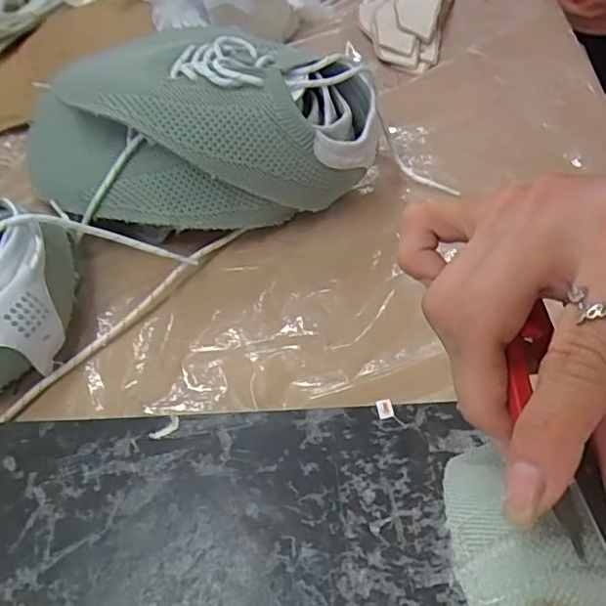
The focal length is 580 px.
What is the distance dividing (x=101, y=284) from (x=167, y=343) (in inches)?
3.41

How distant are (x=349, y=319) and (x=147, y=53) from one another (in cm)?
24.2

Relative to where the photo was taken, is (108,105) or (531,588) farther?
(108,105)

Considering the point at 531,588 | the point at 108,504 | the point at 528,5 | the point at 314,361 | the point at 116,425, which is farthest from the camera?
the point at 528,5

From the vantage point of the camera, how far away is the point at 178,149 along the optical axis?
1.210 ft

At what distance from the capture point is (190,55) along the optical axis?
39.8cm

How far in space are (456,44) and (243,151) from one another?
0.346 m

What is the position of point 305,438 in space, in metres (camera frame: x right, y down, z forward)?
(0.001, 0.066, 0.282)

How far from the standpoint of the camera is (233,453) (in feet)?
0.920

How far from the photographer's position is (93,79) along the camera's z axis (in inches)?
15.34

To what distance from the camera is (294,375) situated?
0.333 meters

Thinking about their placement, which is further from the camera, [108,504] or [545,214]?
[108,504]

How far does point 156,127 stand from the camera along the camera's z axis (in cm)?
36.6

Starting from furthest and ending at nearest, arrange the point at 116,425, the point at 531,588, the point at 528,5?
1. the point at 528,5
2. the point at 116,425
3. the point at 531,588

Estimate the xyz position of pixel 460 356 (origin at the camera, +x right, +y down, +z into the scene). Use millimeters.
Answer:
(45, 15, 164)

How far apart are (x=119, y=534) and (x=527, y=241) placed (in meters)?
0.211

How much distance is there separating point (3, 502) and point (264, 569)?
0.130 metres

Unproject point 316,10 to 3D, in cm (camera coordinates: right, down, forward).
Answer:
(1.6, -35.1, 69.5)

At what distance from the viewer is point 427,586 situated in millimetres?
232

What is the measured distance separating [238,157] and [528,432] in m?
0.278

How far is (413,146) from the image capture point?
0.469m

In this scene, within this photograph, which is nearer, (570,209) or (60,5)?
(570,209)

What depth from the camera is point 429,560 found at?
23.8 centimetres
